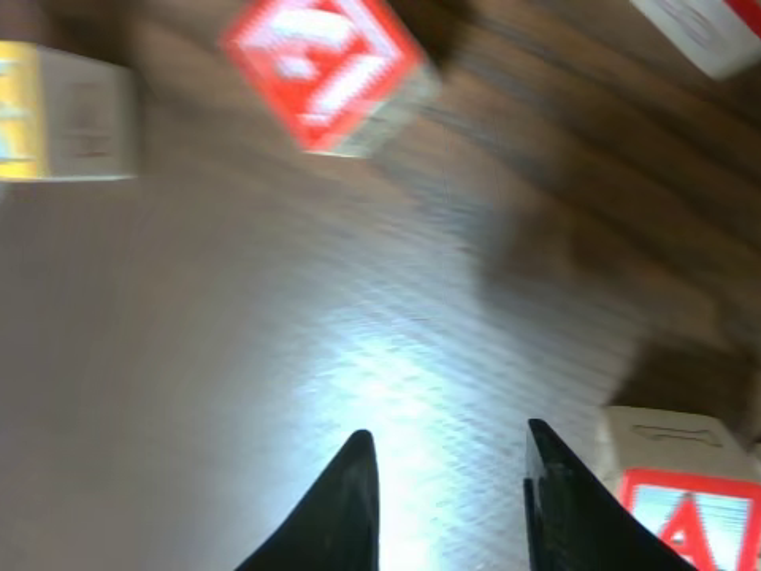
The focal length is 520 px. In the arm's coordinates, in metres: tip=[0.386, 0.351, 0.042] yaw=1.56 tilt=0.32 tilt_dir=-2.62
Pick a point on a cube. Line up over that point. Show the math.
Cube: pixel (35, 102)
Where the gripper would land: (466, 384)
Error right in the image ≈ -0.096 m
Error up in the image ≈ 0.071 m
Image right, in the arm's axes = (cos(yaw), sin(yaw)) = (cos(1.56), sin(1.56)) = (0.011, 1.000)
Image up, in the arm's axes = (-sin(yaw), cos(yaw)) = (-1.000, 0.011)
Move = error right × image right + error up × image up = -0.096 × (0.011, 1.000) + 0.071 × (-1.000, 0.011) = (-0.072, -0.095) m
Target = tip + move = (0.386, 0.351) + (-0.072, -0.095) = (0.314, 0.256) m
Length of the move = √((-0.072)² + (-0.095)²) = 0.119 m
Lined up before the move (within 0.02 m)? 0.119 ≥ 0.02, so no
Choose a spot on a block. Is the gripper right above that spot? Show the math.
Block: pixel (327, 56)
Where the gripper would land: (466, 384)
Error right in the image ≈ -0.025 m
Error up in the image ≈ 0.078 m
Image right, in the arm's axes = (cos(yaw), sin(yaw)) = (cos(1.56), sin(1.56)) = (0.011, 1.000)
Image up, in the arm's axes = (-sin(yaw), cos(yaw)) = (-1.000, 0.011)
Move = error right × image right + error up × image up = -0.025 × (0.011, 1.000) + 0.078 × (-1.000, 0.011) = (-0.078, -0.024) m
Target = tip + move = (0.386, 0.351) + (-0.078, -0.024) = (0.308, 0.327) m
Length of the move = √((-0.078)² + (-0.024)²) = 0.082 m
Lined up (within 0.02 m)? 0.082 ≥ 0.02, so no
